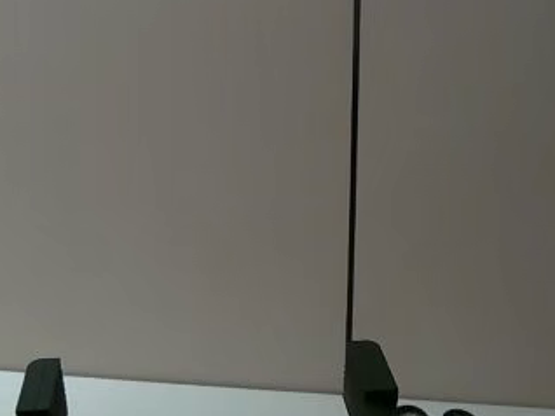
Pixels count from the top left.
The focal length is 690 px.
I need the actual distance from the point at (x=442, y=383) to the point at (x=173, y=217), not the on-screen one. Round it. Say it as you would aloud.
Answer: nine inches
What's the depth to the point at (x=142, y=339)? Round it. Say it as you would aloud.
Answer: twenty-one inches
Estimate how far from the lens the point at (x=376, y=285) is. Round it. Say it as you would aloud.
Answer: twenty inches
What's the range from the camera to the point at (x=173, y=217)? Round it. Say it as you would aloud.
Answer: twenty inches
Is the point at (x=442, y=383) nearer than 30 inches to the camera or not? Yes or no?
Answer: yes
